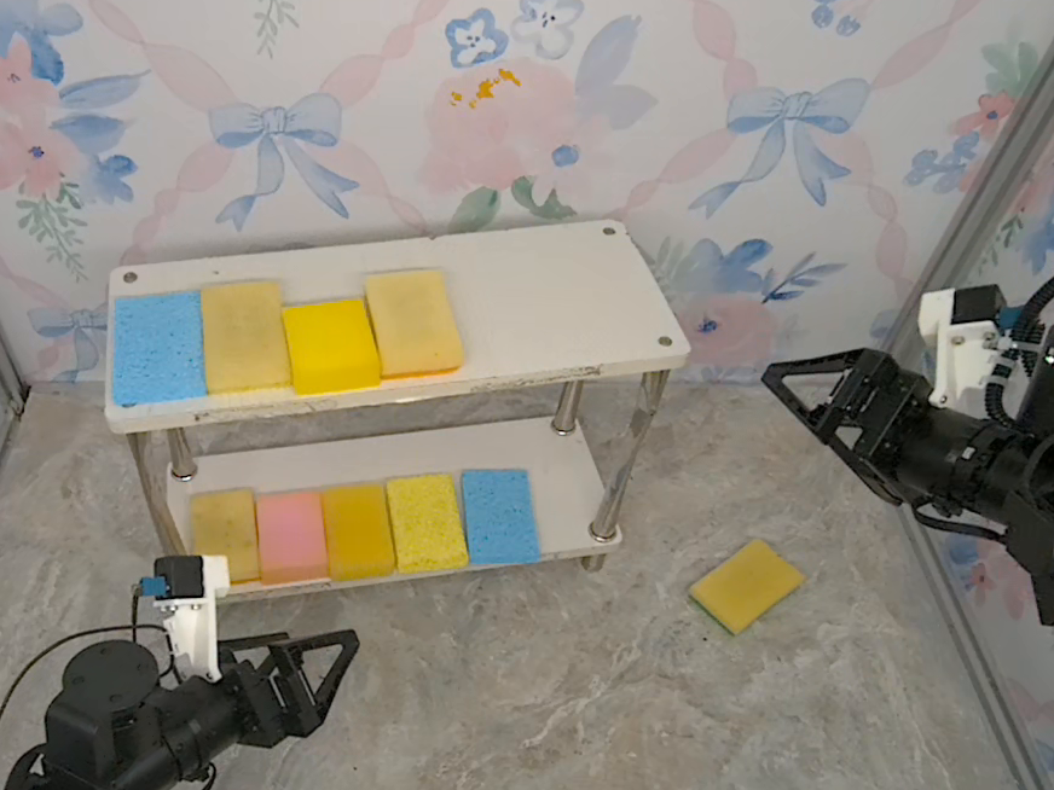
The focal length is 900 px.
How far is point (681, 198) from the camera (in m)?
1.047
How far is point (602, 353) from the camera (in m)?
0.782
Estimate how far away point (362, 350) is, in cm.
74.7
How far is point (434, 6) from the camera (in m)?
0.889
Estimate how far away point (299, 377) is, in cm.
73.8
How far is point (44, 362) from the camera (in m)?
1.233
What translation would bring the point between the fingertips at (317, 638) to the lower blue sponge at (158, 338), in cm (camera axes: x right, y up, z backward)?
-13.8, 24.7, -4.4
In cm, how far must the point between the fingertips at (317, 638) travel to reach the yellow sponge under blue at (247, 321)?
27.5
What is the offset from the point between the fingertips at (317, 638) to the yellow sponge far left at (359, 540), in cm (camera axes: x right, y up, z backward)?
2.4, 6.2, -24.9
